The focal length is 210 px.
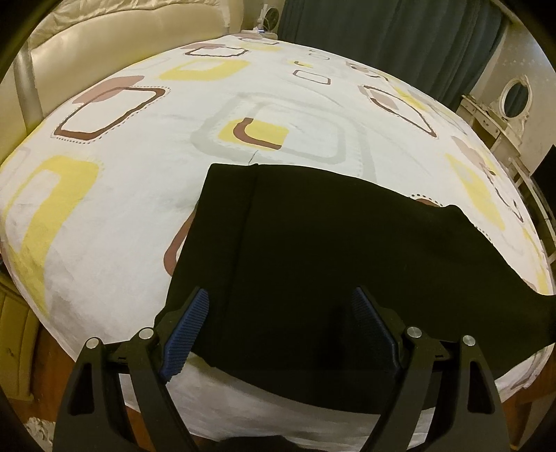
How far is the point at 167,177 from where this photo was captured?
0.20 m

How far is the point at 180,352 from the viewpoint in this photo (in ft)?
0.25

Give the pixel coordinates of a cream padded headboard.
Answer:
(104,45)

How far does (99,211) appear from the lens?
0.16m

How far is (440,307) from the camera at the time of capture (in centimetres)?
16.8

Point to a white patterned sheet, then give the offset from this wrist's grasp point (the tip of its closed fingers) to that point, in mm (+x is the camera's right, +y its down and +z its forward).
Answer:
(138, 173), offset (-157, -101, 63)

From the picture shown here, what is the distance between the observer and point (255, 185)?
179 mm

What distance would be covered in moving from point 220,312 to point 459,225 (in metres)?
0.31

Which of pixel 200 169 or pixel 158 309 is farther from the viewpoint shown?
pixel 200 169

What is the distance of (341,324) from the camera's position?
0.472ft

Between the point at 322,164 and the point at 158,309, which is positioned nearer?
the point at 158,309

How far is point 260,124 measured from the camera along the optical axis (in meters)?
0.28

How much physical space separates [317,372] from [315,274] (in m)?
0.07

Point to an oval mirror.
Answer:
(514, 97)

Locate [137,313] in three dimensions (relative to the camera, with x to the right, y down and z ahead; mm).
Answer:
(-104, 59, 123)

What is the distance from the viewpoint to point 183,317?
0.283 ft

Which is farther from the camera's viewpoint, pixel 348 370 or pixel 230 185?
pixel 230 185

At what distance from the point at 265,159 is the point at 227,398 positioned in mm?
232

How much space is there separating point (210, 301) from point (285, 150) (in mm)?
198

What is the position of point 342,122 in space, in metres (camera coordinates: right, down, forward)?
(0.111, -0.195, 0.330)
